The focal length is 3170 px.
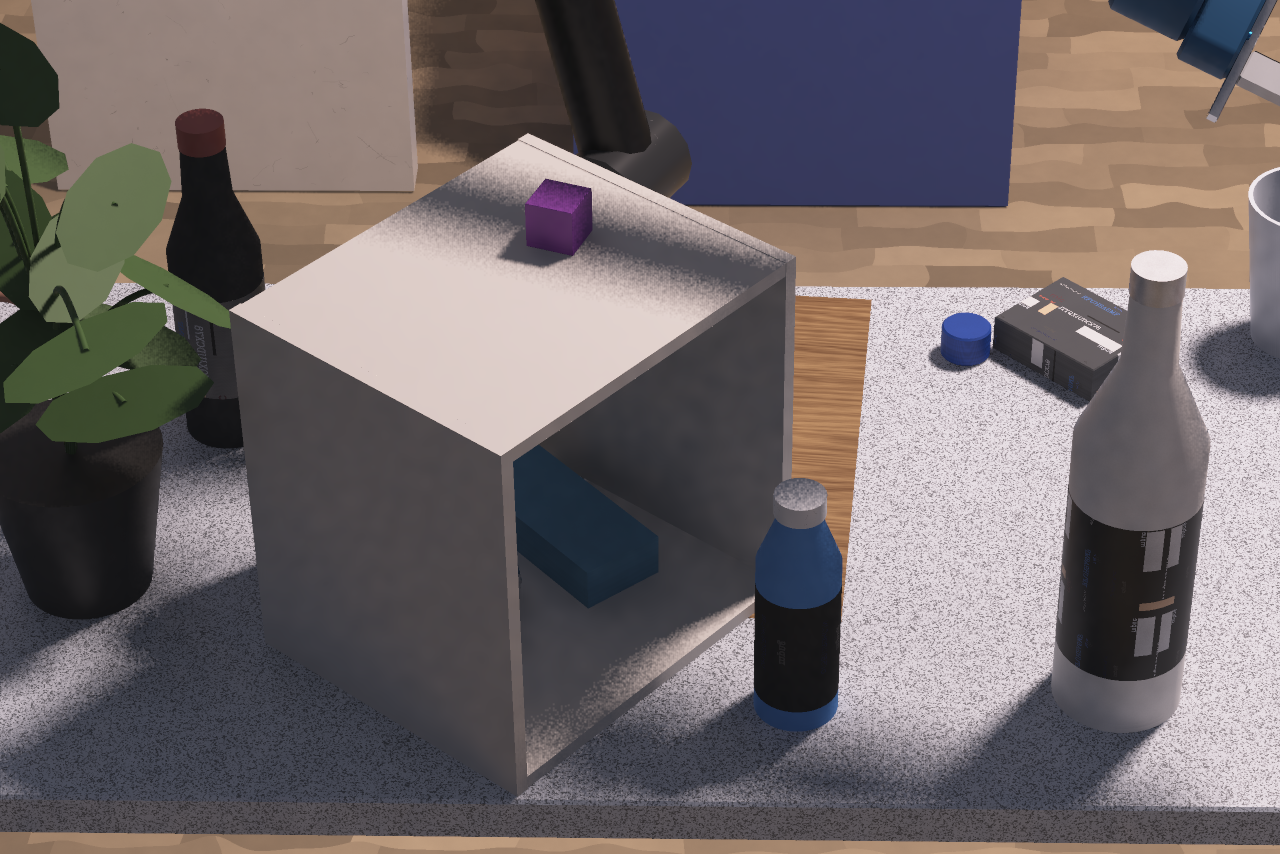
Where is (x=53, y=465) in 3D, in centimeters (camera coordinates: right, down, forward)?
(-35.0, 2.3, 189.5)

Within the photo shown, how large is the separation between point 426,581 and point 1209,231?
2084mm

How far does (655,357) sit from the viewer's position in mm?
1736

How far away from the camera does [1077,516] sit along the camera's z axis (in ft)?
5.821

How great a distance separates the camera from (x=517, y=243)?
71.71 inches

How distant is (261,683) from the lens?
1.887 meters

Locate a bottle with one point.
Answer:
[1133, 521]

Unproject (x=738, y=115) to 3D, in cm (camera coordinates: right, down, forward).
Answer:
(11.3, -35.8, 365.0)

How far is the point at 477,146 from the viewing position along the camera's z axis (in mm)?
3841

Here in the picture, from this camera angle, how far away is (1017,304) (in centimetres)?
214.7

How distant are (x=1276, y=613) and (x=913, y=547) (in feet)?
0.741

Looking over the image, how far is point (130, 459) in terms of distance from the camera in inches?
74.76

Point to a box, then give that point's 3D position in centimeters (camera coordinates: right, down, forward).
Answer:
(1064, 335), at (28.3, -6.1, 211.8)

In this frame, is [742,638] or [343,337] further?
[742,638]

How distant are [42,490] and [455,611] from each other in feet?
0.934

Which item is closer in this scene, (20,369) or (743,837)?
(20,369)

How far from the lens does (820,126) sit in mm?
3655

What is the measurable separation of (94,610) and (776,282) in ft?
1.547

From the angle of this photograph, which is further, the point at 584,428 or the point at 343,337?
the point at 584,428
